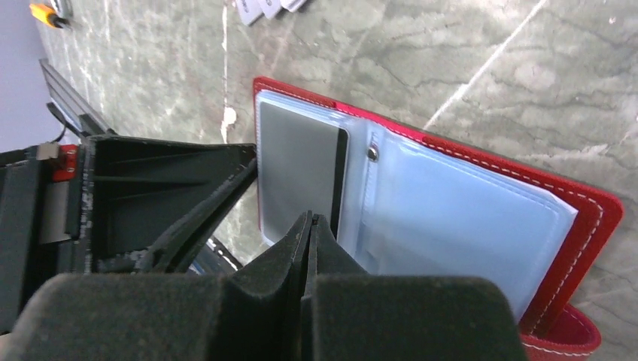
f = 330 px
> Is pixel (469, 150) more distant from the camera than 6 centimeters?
Yes.
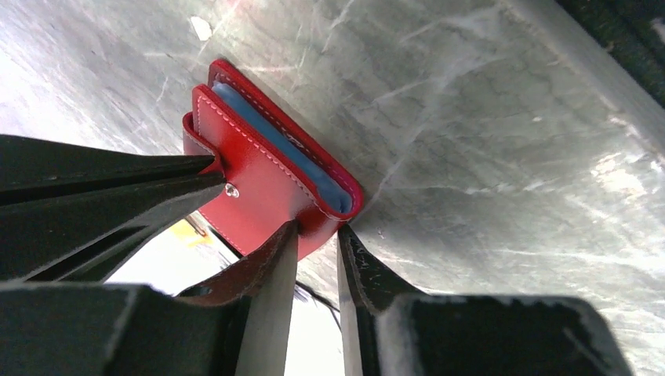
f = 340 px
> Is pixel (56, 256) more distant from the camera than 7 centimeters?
Yes.
